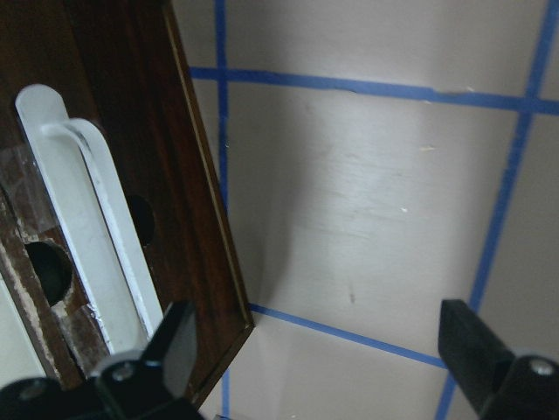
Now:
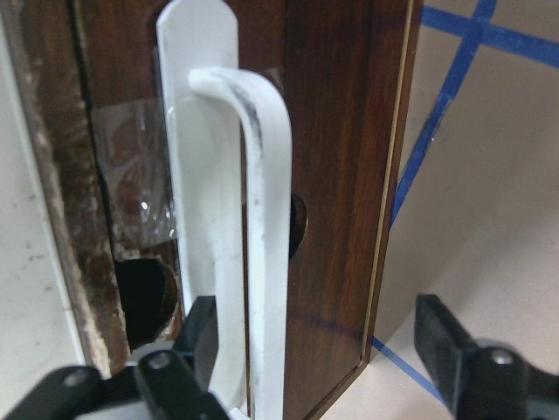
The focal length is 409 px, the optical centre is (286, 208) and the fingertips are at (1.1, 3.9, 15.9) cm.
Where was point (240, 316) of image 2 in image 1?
[121, 278]
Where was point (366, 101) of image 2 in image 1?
[169, 130]
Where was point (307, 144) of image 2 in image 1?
[134, 163]
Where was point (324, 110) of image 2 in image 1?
[139, 140]
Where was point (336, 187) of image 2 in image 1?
[169, 190]
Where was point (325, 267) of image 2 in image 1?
[182, 246]
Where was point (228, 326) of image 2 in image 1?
[115, 285]
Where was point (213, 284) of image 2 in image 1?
[94, 255]
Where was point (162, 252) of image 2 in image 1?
[53, 235]
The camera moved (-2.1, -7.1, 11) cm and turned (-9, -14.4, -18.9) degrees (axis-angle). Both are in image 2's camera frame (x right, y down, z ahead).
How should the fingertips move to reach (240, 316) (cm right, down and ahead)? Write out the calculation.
Match in image 1: (121, 278)
Lens distortion: small
Without the rotation = (121, 278) rotated by (9, 14.4, 18.9) degrees = (228, 175)
Parallax in y = 175 - 316 = -141 px
Pixels from centre = 175 - 208 = -33 px
Depth = (focal length * move down - pixels from centre * move ahead) / parallax = (409 * (-7.1) - (-33) * 11) / (-141) = (-2903.9 - (-363)) / (-141) = -2540.9 / (-141) = 18.0 cm
Right of the camera = (x - centre x) * depth / focal length = (240 - 286) * 18.0 / 409 = -2.0 cm
Down from the camera = (y - centre y) * depth / focal length = (316 - 208) * 18.0 / 409 = 4.8 cm
From the fingertips = (right, down, depth) - fingertips = (-2.0, 4.8, 18.0) - (1.1, 3.9, 15.9) = (-3.1, 0.9, 2.1) cm
Would closing now pinch that exact spot? no
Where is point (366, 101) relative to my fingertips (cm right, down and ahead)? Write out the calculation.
Match in image 1: (169, 130)
Lens distortion: small
Without the rotation = (169, 130) rotated by (9, 14.4, 18.9) degrees = (313, 47)
Parallax in y = 47 - 101 = -54 px
Pixels from centre = 47 - 208 = -161 px
Depth = (focal length * move down - pixels from centre * move ahead) / parallax = (409 * (-7.1) - (-161) * 11) / (-54) = (-2903.9 - (-1771)) / (-54) = -1132.9 / (-54) = 21.0 cm
Right of the camera = (x - centre x) * depth / focal length = (366 - 286) * 21.0 / 409 = 4.1 cm
Down from the camera = (y - centre y) * depth / focal length = (101 - 208) * 21.0 / 409 = -5.5 cm
From the fingertips = (right, down, depth) - fingertips = (4.1, -5.5, 21.0) - (1.1, 3.9, 15.9) = (3.0, -9.4, 5.1) cm
Would closing now pinch that exact spot? no
